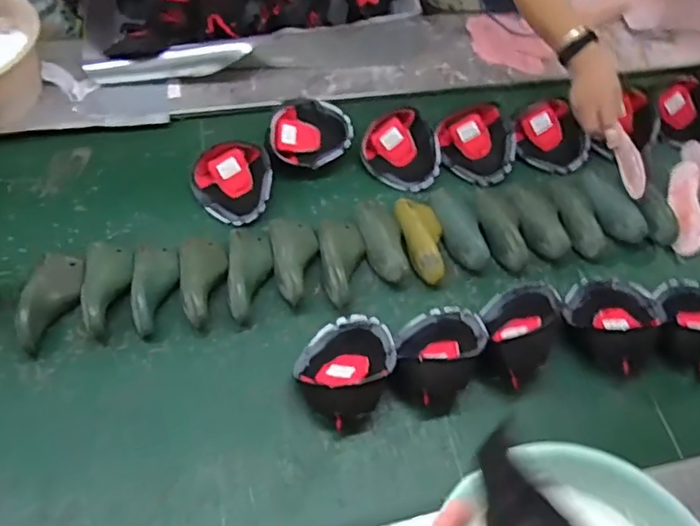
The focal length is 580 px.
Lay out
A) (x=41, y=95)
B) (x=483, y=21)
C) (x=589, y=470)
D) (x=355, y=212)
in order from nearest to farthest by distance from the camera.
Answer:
(x=589, y=470)
(x=355, y=212)
(x=41, y=95)
(x=483, y=21)

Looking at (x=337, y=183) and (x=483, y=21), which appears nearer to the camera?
(x=337, y=183)

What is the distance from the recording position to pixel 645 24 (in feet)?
4.18

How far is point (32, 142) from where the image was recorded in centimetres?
103.2

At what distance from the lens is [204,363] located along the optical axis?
81.9 centimetres

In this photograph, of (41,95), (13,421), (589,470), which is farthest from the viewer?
(41,95)

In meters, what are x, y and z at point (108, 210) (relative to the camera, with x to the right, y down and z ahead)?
(-0.411, -0.089, 0.978)

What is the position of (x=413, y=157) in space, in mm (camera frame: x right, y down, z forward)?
(115, -190, 1036)

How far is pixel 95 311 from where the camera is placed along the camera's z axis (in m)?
0.80

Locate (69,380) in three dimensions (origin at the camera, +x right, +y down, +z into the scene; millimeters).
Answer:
(-366, 153, 752)

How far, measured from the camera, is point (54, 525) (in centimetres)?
68.4

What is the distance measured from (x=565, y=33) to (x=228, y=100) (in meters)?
0.63

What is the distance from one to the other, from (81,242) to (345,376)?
1.587 ft

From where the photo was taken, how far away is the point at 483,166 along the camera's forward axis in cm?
106.8

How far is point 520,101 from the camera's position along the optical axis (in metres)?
1.20

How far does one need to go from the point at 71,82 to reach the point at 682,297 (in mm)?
1127

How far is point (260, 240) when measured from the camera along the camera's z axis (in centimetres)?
91.9

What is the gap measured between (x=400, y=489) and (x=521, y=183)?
0.58 m

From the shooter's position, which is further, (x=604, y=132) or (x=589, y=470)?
(x=604, y=132)

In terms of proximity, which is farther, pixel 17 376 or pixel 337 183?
pixel 337 183

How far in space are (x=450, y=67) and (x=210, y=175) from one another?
56.0cm

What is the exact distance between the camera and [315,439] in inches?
30.25

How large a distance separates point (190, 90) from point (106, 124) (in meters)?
0.17
